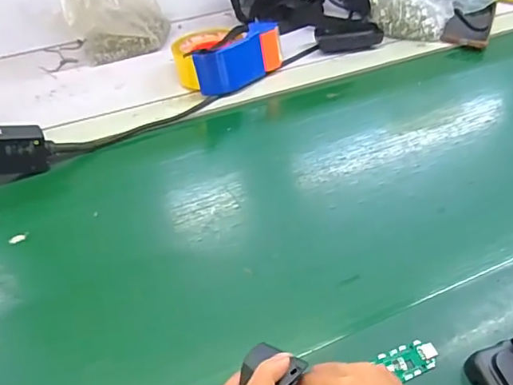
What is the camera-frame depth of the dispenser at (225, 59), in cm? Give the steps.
Edges: (183, 62), (278, 30)
Real span across the line of sight ≈ 15.1 cm
Span in the image = √((278 − 183)² + (62 − 30)²) = 100 px
Focal length ≈ 490 px
Distance = focal length × real span ÷ span in the image = 490 × 15.1 ÷ 100 = 74.0 cm
